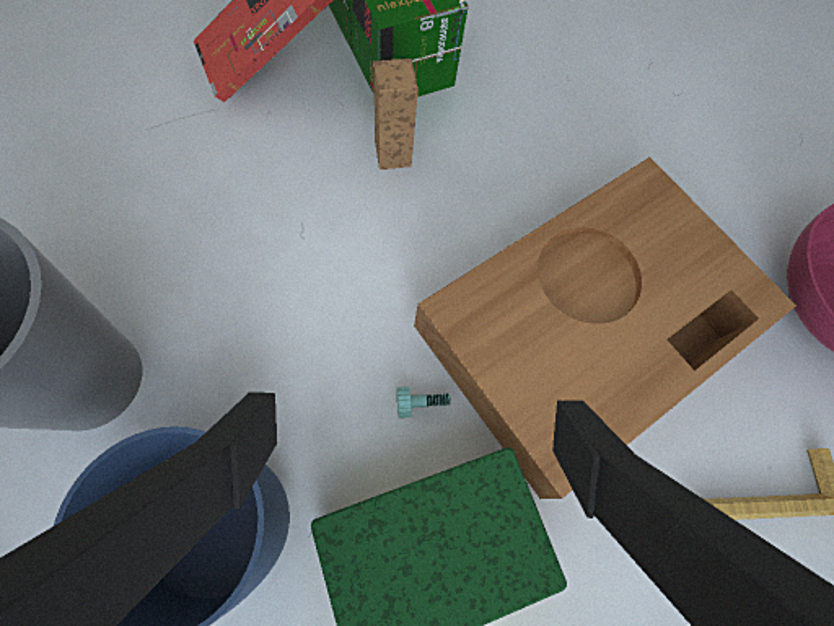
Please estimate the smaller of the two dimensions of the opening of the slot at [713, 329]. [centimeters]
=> 1.8 centimetres.
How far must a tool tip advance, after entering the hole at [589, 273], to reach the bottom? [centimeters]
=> 0.6 centimetres.
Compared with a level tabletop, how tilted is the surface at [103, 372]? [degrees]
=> 84 degrees.
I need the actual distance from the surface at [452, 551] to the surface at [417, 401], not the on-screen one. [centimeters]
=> 6.7 centimetres.
